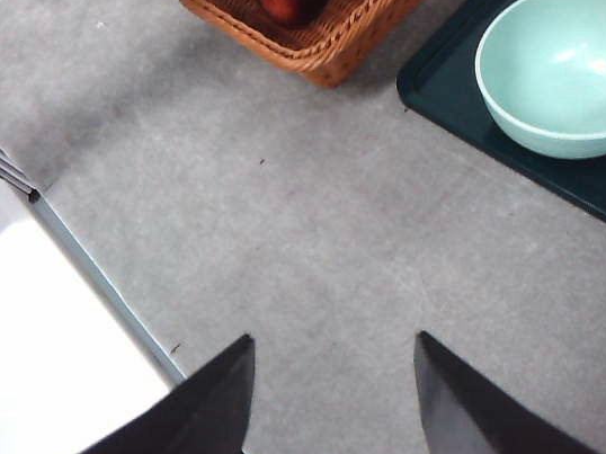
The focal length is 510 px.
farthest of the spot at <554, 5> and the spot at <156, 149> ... the spot at <156, 149>
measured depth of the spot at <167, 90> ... 48.8 centimeters
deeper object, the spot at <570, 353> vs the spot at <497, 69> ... the spot at <497, 69>
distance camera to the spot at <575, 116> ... 33.9 centimeters
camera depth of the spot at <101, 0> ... 58.9 centimeters
